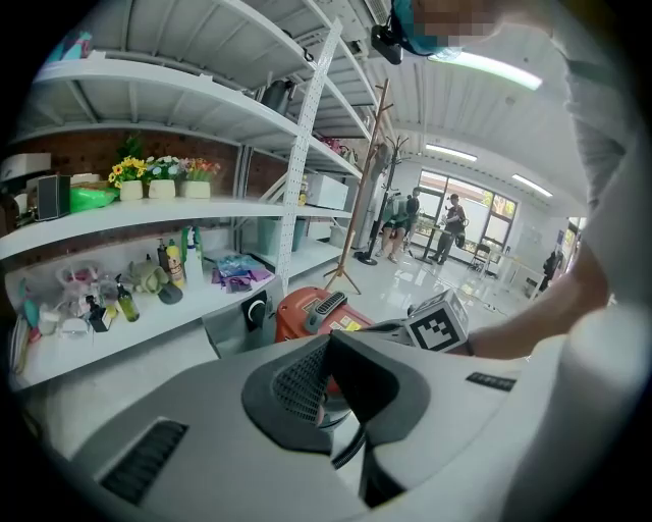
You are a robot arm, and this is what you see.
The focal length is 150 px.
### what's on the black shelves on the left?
the shelves are white; they hold flowers and bottles.

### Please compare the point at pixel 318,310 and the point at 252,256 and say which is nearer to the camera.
The point at pixel 318,310, it seems.

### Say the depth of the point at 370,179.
Around 85.6 inches.

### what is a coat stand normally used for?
it's used for hanging up coats, hats and bags.

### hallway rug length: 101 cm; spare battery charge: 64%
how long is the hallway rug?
the hallway rug is 101 cm long.

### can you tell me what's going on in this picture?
it's a wide fisheye view of a bright room with white metal shelves on the left, holding potted flowers, bottles and other odds and ends. a person with a blurred face leans in from the right, with an arm reaching toward an orange-red machine. more people and coat stands can be seen further back near big windows.

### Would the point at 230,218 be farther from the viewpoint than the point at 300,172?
Yep

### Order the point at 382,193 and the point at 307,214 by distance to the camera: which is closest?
The point at 307,214 is nearer.

